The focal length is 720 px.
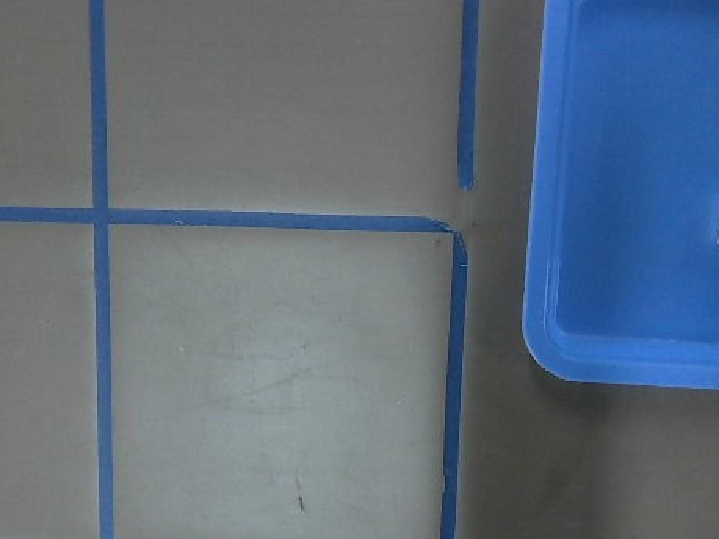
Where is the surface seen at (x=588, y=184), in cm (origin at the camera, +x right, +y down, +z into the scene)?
(14.7, -5.5, 46.3)

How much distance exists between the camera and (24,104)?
19.61 inches

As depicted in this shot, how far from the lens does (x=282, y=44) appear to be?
18.82 inches

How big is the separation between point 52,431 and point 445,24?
1.268 feet

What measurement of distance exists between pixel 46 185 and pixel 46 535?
250mm

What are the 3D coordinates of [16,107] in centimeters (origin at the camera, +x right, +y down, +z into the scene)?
(-22.9, -10.8, 49.9)

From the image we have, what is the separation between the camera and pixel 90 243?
50.2cm

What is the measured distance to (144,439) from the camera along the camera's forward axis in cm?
51.0

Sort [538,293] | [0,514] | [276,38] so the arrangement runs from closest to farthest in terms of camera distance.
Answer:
[538,293] → [276,38] → [0,514]

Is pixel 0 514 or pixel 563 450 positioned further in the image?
pixel 0 514

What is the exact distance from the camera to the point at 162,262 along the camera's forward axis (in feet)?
1.63

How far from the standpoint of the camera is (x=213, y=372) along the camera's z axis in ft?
1.64

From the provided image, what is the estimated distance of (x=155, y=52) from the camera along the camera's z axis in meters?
0.49

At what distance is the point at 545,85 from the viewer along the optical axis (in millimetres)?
431

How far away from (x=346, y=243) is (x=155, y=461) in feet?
0.67

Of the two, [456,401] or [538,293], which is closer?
[538,293]

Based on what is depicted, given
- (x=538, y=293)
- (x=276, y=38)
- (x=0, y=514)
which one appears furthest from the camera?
(x=0, y=514)

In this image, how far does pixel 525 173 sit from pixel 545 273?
0.232 feet

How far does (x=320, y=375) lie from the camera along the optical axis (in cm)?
49.3

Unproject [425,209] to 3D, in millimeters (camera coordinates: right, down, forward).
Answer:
(43, -39, 477)

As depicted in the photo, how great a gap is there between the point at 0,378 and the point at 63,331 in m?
0.06

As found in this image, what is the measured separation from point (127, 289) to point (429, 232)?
0.21 meters

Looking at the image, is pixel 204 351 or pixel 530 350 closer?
pixel 530 350
